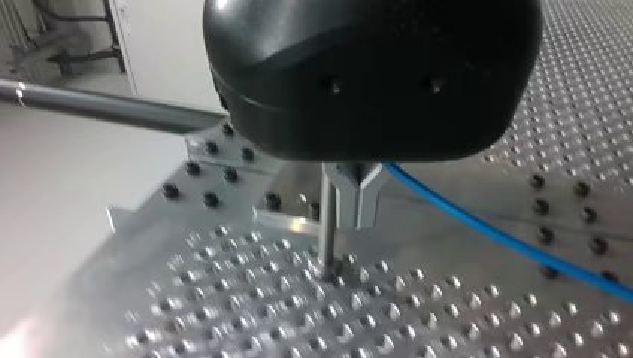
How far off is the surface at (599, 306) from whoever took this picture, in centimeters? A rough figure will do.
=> Depth: 24 centimeters.
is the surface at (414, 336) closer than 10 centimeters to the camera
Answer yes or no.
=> No.
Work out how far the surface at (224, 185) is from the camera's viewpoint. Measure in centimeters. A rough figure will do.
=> About 32 centimeters from the camera.
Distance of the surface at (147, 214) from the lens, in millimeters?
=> Roughly 295 millimeters.
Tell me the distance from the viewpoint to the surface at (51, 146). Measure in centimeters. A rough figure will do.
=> Approximately 162 centimeters.
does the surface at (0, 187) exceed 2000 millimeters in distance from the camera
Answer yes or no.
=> No.
